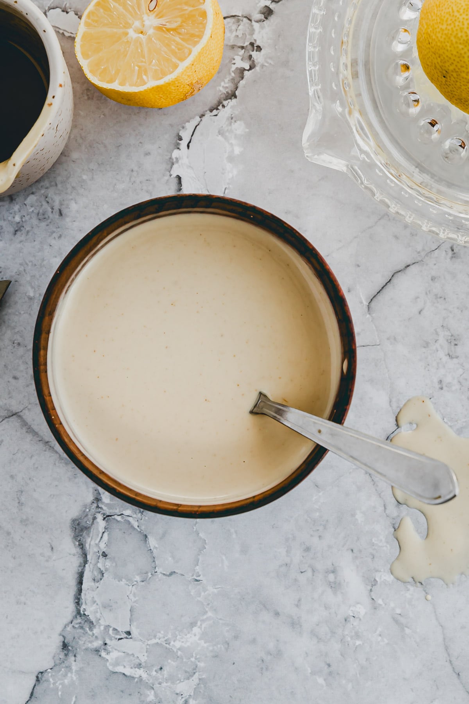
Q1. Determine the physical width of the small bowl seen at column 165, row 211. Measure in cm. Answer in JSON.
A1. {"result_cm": 13.5}

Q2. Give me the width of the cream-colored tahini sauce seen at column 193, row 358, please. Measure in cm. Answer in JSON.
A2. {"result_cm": 12.7}

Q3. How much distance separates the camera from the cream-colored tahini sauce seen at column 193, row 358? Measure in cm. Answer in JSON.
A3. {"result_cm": 33.2}

